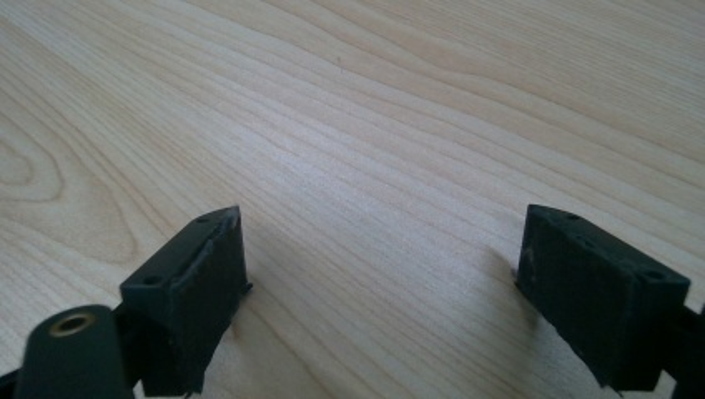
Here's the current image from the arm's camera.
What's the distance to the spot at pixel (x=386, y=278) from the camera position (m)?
0.105 meters

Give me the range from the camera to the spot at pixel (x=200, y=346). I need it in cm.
6.6 centimeters

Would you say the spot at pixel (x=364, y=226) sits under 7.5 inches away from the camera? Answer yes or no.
yes

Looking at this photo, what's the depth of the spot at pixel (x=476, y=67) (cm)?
14.9 centimeters

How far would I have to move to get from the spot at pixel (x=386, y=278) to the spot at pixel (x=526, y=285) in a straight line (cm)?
3.8 centimeters

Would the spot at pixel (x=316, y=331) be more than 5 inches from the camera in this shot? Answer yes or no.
no

